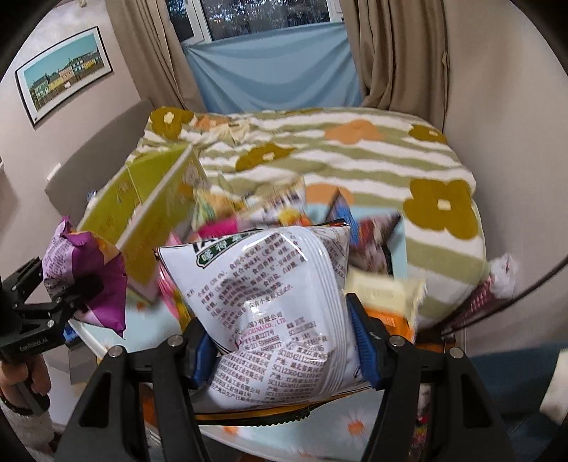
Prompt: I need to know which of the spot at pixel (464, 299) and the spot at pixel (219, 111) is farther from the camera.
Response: The spot at pixel (219, 111)

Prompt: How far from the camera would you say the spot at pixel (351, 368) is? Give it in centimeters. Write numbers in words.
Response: Eight centimetres

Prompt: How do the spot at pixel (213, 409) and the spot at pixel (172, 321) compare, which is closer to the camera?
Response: The spot at pixel (213, 409)

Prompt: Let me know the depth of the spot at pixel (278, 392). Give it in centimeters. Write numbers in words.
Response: Seven centimetres

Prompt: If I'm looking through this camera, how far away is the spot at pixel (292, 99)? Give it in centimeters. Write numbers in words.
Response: One hundred thirty-six centimetres

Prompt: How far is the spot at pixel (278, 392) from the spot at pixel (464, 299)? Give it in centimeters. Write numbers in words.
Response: Sixty-seven centimetres

